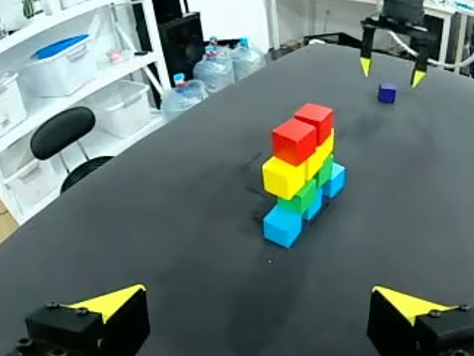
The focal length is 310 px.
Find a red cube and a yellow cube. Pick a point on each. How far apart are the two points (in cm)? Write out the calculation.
Red cube: at (293, 139), depth ≈ 27.3 cm
Yellow cube: at (283, 178), depth ≈ 28.3 cm
Offset across the image ≈ 3.6 cm
Depth offset = 28.3 − 27.3 = 1.0 cm
Distance = √(offset across the image² + depth offset²) = √(3.6² + 1.0²) = 3.7 cm
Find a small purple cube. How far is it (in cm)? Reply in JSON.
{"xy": [387, 91], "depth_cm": 53.7}
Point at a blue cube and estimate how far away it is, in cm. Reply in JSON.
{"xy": [280, 223], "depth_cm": 31.2}
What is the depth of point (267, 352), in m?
0.237
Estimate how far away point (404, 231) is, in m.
0.321
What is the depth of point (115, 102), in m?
1.621
